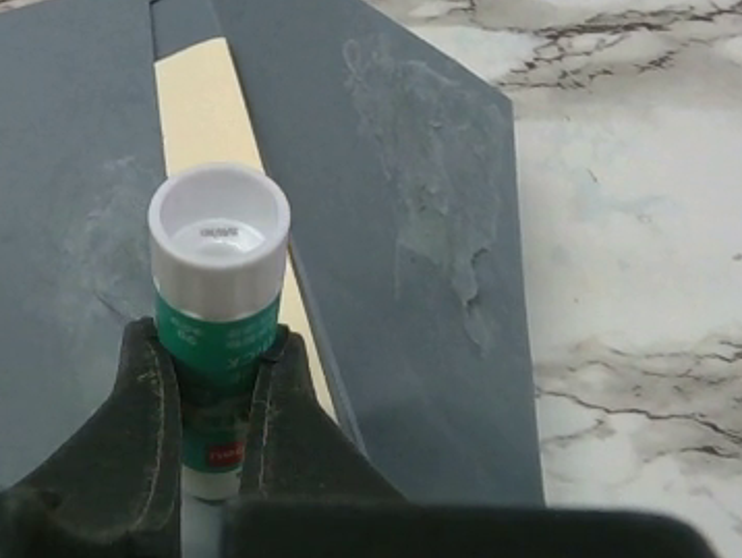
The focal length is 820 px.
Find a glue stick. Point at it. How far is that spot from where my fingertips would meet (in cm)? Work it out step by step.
Where the fingertips would meet: at (231, 355), depth ≈ 14.9 cm
Glue stick: at (220, 220), depth ≈ 11.1 cm
Ahead = object depth − fingertip depth = 11.1 − 14.9 = -3.8 cm
Right of the fingertips ≈ 0.0 cm
Down from the fingertips ≈ -2.3 cm
Total distance = √(ahead² + right² + down²) = √((-3.8)² + 0.0² + (-2.3)²) = 4.4 cm
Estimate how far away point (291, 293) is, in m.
0.19
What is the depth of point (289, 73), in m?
0.21
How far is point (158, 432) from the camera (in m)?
0.10
